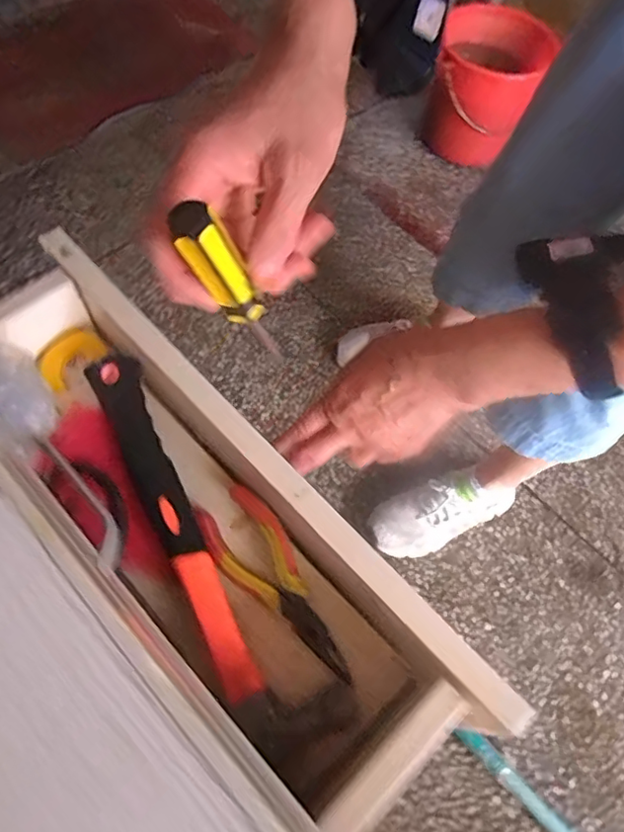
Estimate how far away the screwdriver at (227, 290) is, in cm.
28.9
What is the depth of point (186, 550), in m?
0.402
